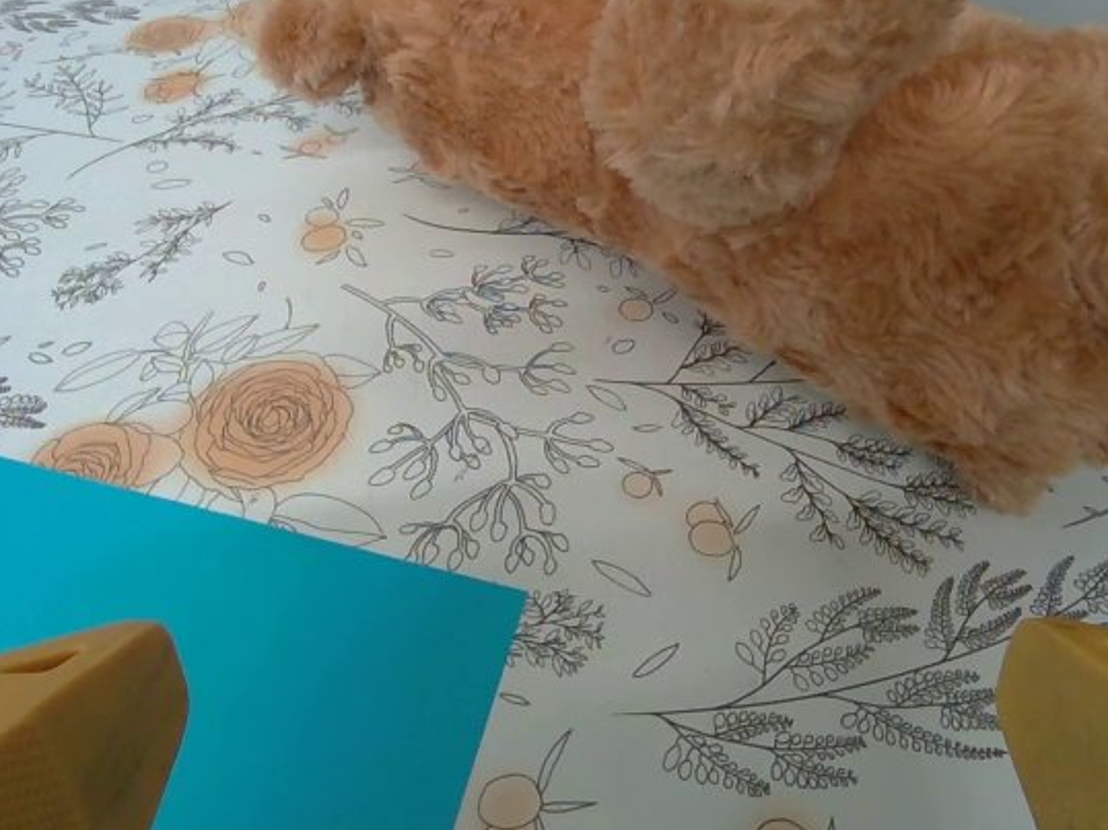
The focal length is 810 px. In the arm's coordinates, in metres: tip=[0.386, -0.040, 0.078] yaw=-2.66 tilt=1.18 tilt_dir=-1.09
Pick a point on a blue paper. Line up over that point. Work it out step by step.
Blue paper: pixel (344, 668)
Spot straight below the gripper: (593, 803)
Gap right in the image ≈ -0.047 m
Gap up in the image ≈ 0.024 m
Image right, in the arm's axes = (cos(yaw), sin(yaw)) = (cos(-2.66), sin(-2.66)) = (-0.886, -0.463)
Image up, in the arm's axes = (-sin(yaw), cos(yaw)) = (0.463, -0.886)
Move = gap right * image right + gap up * image up = -0.047 * (-0.886, -0.463) + 0.024 * (0.463, -0.886) = (0.053, 0.000) m
Target = tip + move = (0.386, -0.040) + (0.053, 0.000) = (0.439, -0.040) m
Length of the move = sqrt(0.053^2 + 0.000^2) = 0.053 m
Already lined up (within 0.02 m)? 0.053 >= 0.02, so no
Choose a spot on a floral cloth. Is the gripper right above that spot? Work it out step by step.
Floral cloth: pixel (206, 295)
Spot straight below the gripper: (593, 803)
Gap right in the image ≈ -0.105 m
Gap up in the image ≈ 0.126 m
Image right, in the arm's axes = (cos(yaw), sin(yaw)) = (cos(-2.66), sin(-2.66)) = (-0.886, -0.463)
Image up, in the arm's axes = (-sin(yaw), cos(yaw)) = (0.463, -0.886)
Move = gap right * image right + gap up * image up = -0.105 * (-0.886, -0.463) + 0.126 * (0.463, -0.886) = (0.151, -0.063) m
Target = tip + move = (0.386, -0.040) + (0.151, -0.063) = (0.537, -0.103) m
Length of the move = sqrt(0.151^2 + (-0.063)^2) = 0.164 m
Lined up (within 0.02 m)? 0.164 >= 0.02, so no
